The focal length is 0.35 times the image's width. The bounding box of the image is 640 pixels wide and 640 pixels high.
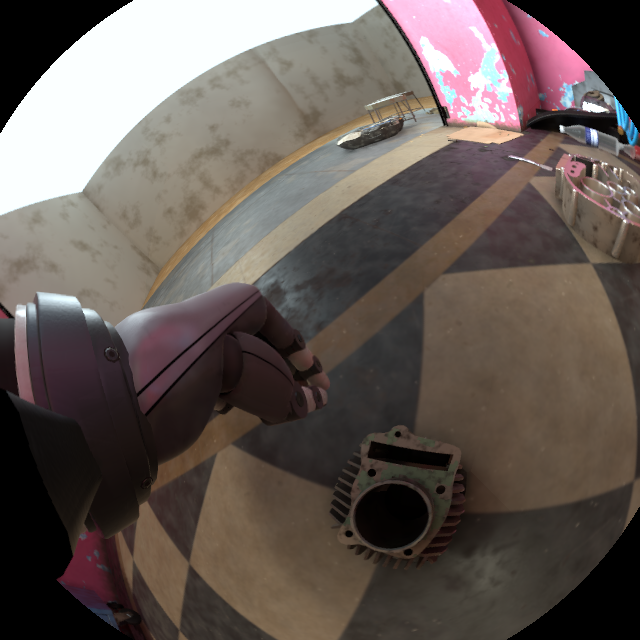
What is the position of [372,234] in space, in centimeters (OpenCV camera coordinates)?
(11.8, -19.2, 46.7)

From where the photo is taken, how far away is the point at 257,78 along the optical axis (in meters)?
1.752

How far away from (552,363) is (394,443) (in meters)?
0.221

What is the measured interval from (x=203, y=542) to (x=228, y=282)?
30.00 inches

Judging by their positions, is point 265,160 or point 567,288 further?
point 265,160

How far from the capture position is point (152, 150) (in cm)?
181.2

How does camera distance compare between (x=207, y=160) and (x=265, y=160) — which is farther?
(x=265, y=160)

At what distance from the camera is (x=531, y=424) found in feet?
0.474

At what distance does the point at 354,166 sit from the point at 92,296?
2373mm

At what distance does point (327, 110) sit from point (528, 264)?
393.2 cm

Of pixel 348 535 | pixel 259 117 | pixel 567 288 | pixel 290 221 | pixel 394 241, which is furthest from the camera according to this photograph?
pixel 259 117

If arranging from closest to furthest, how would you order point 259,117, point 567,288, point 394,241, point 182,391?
1. point 182,391
2. point 567,288
3. point 394,241
4. point 259,117

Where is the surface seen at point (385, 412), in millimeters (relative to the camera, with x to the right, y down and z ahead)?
(81, 114, 251)

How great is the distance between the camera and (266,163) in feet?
8.803

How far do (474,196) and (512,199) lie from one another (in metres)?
0.094

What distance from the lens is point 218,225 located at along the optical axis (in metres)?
1.699

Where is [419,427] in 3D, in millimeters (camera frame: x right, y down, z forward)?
(115, 124, 219)

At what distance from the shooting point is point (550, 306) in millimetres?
187

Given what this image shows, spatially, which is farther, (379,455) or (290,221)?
(290,221)

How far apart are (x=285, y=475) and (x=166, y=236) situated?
3591mm

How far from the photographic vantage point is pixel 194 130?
193.4 cm

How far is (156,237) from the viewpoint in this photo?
2562mm

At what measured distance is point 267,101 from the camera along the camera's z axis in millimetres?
2064
